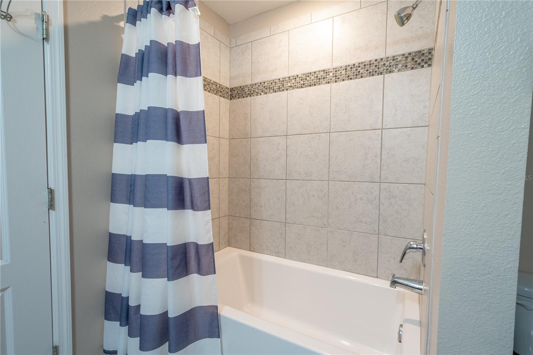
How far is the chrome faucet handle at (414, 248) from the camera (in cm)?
104.6
